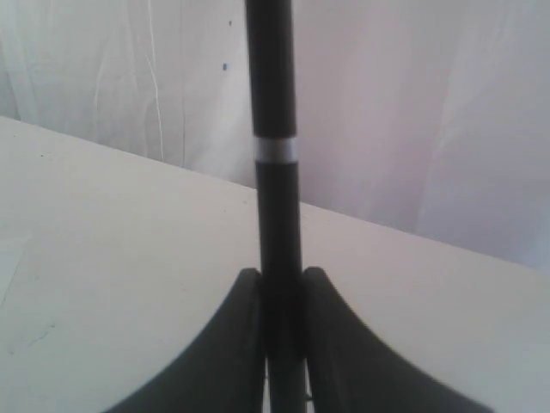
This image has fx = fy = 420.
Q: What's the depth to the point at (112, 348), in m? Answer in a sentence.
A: The camera is separated from the point at (112, 348) by 0.35 m.
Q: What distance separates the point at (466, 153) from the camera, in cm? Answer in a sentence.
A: From where the picture was taken, the point at (466, 153) is about 55 cm away.
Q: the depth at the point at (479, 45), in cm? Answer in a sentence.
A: The point at (479, 45) appears at a camera distance of 49 cm.
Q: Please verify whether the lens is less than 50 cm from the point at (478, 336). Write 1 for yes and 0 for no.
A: 1
